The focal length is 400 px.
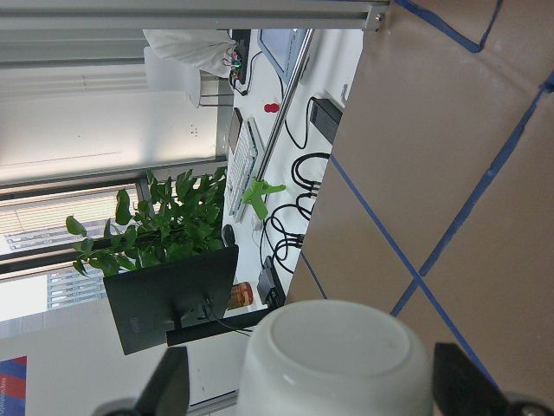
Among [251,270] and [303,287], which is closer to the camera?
[303,287]

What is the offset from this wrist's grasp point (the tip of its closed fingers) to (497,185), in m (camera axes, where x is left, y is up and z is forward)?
(-0.185, 0.078, 0.202)

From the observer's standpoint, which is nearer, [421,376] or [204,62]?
[421,376]

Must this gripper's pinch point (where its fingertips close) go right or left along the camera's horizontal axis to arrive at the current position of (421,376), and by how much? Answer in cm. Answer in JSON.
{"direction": "right", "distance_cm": 3.1}

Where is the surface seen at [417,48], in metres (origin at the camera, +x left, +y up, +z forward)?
(-0.146, 0.168, 0.422)

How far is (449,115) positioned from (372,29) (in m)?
0.14

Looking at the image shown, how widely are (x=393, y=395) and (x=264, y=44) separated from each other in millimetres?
908

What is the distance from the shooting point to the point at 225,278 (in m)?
1.07

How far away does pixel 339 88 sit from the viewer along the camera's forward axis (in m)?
0.71

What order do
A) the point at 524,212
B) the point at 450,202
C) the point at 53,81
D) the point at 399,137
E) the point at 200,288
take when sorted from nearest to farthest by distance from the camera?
1. the point at 524,212
2. the point at 450,202
3. the point at 399,137
4. the point at 200,288
5. the point at 53,81

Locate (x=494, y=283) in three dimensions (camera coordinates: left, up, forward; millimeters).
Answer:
(-205, -72, 382)

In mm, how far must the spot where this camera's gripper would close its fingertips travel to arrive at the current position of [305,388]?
53

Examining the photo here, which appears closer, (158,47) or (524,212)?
(524,212)

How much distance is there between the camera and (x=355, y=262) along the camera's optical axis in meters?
0.61

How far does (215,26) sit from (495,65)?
25.6 cm

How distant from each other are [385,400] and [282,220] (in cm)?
94.2

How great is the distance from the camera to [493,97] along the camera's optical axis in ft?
1.15

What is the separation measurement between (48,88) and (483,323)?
355.8 centimetres

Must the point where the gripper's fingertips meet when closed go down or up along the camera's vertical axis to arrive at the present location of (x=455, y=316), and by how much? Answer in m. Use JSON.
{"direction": "down", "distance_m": 0.060}

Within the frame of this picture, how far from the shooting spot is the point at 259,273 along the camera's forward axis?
133.3 centimetres

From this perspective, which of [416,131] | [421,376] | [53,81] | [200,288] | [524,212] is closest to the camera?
[421,376]

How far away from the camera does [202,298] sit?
1.10 metres

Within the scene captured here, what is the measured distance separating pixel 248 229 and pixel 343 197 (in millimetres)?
780

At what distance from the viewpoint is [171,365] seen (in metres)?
0.13

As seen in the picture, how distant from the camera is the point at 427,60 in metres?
0.41

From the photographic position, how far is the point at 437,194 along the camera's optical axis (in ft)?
1.42

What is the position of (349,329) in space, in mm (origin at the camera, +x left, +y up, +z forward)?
(-23, -39, 129)
